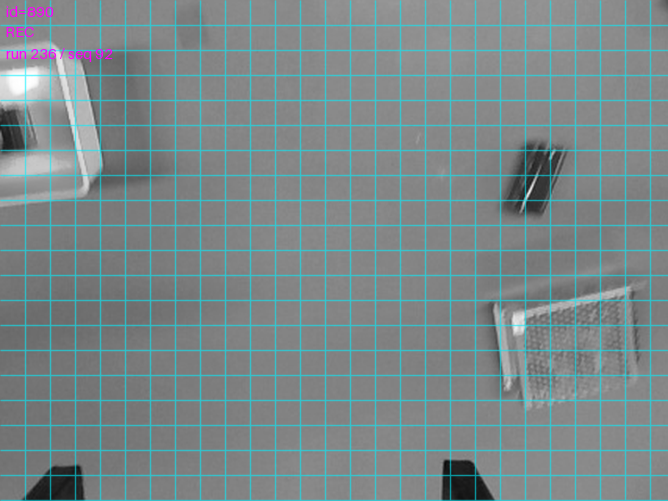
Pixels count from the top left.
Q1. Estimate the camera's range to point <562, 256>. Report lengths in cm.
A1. 57.5

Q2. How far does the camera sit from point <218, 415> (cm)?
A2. 59.2

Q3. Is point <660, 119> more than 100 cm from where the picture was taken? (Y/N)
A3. N

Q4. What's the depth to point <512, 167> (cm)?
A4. 54.6

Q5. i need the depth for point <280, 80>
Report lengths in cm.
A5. 50.6

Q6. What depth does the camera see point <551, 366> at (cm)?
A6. 56.7

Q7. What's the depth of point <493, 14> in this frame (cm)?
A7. 50.6

